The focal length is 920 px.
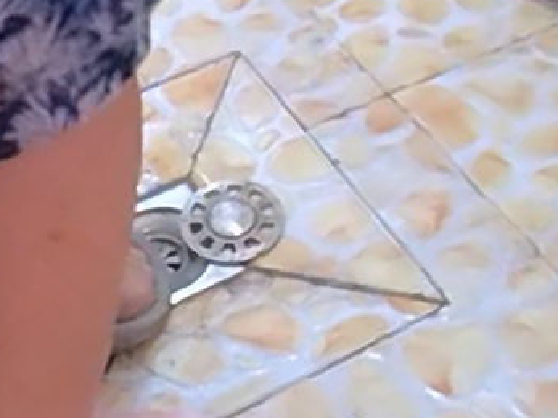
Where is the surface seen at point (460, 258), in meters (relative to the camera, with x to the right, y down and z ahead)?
(0.129, 0.035, 0.666)

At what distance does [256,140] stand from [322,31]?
130mm

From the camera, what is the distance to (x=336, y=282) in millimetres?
651

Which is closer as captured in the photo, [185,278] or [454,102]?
[185,278]

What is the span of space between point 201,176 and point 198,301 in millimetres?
114

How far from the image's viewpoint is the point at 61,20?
0.230 m

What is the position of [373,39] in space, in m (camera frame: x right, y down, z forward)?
(0.081, -0.147, 0.807)

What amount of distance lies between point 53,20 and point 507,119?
1.894 feet

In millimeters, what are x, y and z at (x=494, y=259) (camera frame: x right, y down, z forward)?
(152, 36, 663)

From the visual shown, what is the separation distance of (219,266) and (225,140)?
4.65 inches

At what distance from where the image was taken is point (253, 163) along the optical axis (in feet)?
2.349

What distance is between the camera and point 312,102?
0.761 m

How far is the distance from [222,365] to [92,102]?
1.153ft

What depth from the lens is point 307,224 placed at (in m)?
0.688

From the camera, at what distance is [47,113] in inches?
10.61

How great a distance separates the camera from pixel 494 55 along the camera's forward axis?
2.602 feet

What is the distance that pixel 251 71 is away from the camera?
2.545 ft

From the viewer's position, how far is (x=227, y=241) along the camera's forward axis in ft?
2.226
